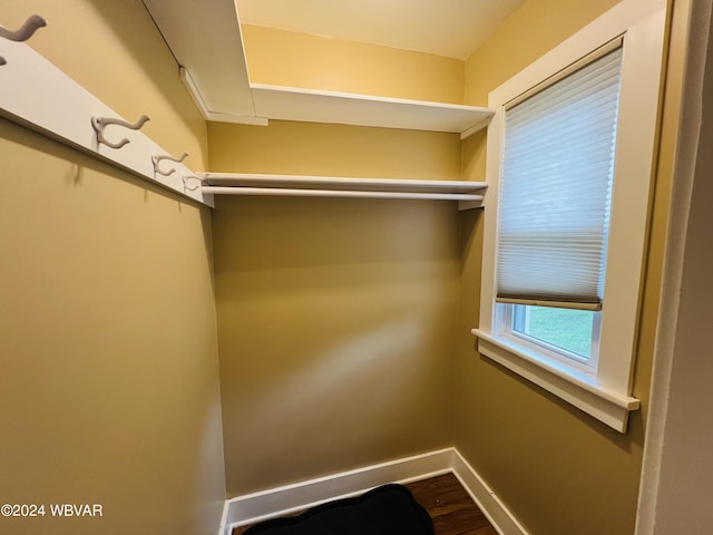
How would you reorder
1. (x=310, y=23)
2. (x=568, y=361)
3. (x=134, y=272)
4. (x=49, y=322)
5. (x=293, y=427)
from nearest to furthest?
(x=49, y=322) < (x=134, y=272) < (x=568, y=361) < (x=310, y=23) < (x=293, y=427)

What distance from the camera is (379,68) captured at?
1520 mm

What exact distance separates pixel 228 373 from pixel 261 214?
2.88 feet

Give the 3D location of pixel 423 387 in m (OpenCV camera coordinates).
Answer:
(0.44, 0.78, 1.81)

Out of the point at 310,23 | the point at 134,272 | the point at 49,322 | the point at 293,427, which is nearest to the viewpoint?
the point at 49,322

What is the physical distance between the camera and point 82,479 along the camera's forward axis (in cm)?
49

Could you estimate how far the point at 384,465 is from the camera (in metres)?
1.76

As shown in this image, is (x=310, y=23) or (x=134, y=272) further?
(x=310, y=23)

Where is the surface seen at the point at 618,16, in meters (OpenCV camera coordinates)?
(0.83, -0.79, 0.88)

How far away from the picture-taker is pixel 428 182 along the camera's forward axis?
4.77 feet

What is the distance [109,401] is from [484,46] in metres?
2.07

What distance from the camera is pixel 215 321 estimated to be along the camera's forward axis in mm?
1449

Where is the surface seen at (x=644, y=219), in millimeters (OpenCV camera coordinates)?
(867, -146, 838)

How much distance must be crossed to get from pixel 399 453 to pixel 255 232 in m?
1.64

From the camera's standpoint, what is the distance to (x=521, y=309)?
4.71 feet

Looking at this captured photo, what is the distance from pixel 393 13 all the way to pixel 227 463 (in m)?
2.46

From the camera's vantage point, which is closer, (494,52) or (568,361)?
(568,361)

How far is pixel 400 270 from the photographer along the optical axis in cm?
168

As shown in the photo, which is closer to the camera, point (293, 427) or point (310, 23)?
point (310, 23)

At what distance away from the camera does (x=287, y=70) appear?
55.6 inches

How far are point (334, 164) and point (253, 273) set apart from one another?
2.42 feet

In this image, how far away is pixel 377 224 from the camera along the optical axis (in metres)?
1.61

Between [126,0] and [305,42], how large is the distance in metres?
0.94
